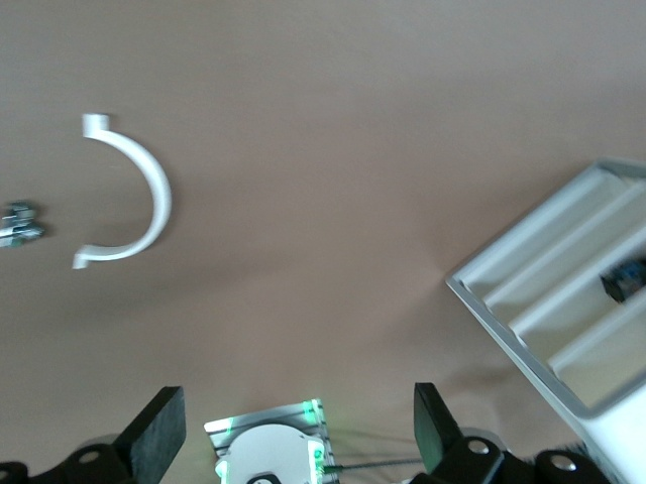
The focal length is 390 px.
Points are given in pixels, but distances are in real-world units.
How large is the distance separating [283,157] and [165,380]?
388 millimetres

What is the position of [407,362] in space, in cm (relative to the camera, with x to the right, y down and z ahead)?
(13.5, 19.3, 64.9)

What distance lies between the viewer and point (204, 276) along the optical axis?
540 millimetres

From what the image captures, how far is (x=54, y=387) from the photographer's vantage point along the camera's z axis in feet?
1.892

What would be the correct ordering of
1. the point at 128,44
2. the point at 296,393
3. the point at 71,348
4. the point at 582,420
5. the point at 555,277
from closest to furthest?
the point at 582,420, the point at 128,44, the point at 555,277, the point at 71,348, the point at 296,393

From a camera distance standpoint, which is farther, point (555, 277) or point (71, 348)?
point (71, 348)

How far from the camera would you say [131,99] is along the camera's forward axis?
1.454 ft

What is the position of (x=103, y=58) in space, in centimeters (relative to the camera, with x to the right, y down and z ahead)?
(-24.4, -20.5, 42.4)

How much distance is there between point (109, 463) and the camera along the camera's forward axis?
0.101 meters

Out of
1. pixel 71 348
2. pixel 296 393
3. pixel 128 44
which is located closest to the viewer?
pixel 128 44

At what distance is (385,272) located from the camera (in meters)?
0.577

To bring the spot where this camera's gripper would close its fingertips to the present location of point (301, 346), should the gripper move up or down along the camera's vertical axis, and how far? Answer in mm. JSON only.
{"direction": "down", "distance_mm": 93}

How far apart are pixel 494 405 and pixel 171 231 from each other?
637 millimetres

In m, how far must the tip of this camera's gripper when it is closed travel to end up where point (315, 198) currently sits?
0.375

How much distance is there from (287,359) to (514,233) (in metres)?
0.389

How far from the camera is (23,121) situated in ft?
1.434

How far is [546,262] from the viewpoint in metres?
0.498

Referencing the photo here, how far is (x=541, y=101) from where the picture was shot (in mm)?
508

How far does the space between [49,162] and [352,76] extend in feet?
1.223

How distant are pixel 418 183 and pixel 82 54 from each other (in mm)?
422

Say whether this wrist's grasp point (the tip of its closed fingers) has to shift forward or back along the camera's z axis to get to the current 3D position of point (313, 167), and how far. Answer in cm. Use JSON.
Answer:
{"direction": "forward", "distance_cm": 33.8}

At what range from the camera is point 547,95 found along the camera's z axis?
0.505m

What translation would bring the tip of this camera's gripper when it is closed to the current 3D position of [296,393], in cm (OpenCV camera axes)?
(-3.9, 18.1, 48.0)

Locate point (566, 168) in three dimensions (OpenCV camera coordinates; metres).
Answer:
(0.341, -0.110, 0.550)

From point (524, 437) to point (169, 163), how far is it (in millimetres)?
806

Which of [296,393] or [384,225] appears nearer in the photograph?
[384,225]
